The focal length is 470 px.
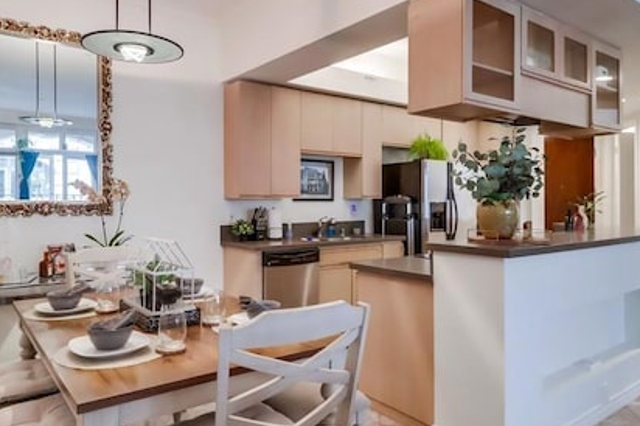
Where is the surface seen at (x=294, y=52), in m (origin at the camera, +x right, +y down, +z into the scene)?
(-0.19, -1.14, 3.37)

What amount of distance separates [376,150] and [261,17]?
1982 mm

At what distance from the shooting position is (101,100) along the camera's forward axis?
3.62m

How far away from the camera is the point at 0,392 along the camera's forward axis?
180 cm

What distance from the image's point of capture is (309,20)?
3.21 meters

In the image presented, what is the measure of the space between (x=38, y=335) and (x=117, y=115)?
2369mm

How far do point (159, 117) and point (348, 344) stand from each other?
318 centimetres

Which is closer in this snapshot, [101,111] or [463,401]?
[463,401]

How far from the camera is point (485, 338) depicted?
2195mm

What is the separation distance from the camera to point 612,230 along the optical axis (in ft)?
11.3

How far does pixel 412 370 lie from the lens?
2.61m

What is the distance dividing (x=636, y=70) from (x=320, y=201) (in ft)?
9.98

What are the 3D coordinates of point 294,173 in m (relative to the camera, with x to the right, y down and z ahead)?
(-0.24, -0.37, 4.41)

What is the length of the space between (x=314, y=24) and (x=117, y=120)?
1.74 metres

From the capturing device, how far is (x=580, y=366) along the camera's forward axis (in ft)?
9.16

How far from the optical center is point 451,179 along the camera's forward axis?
5.15 meters

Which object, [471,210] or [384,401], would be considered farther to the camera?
[471,210]

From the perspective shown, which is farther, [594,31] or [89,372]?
[594,31]

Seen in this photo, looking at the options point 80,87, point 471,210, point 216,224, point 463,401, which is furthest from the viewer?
point 471,210

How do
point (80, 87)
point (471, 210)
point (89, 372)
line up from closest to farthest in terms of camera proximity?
point (89, 372), point (80, 87), point (471, 210)

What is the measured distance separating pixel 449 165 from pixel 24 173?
3953mm

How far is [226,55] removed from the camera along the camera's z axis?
414 cm

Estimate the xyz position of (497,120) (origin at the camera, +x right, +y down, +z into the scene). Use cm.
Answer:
(111, -57, 298)
